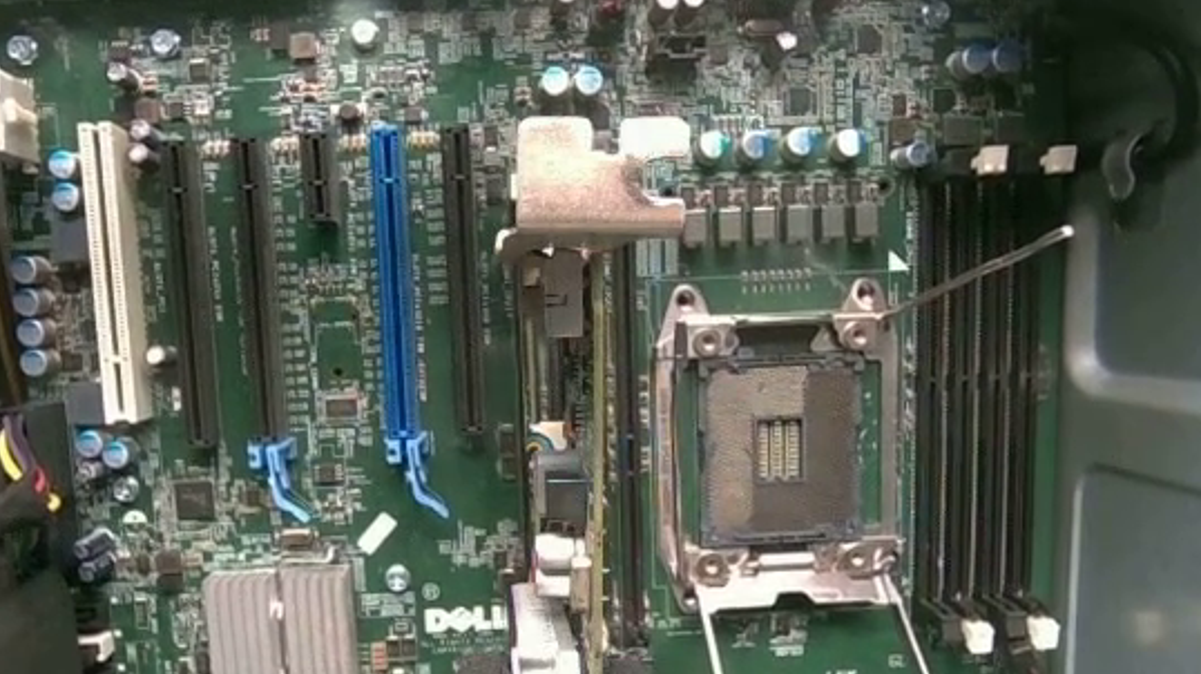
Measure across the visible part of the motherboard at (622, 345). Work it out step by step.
True size ≈ 31.6 cm
Edges: (21, 338), (1052, 351)
Size in pixels = √((1052 − 21)² + (351 − 338)²) = 1031 px
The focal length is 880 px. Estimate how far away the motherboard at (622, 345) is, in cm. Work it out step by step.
Depth = focal length × true size / size in pixels = 880 × 31.6 / 1031 = 27.0 cm
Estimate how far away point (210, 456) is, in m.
0.271
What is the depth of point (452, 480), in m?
0.274
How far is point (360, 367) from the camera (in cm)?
26.9
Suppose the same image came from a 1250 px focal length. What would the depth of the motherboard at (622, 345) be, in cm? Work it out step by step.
Depth = focal length × true size / size in pixels = 1250 × 31.6 / 1031 = 38.3 cm
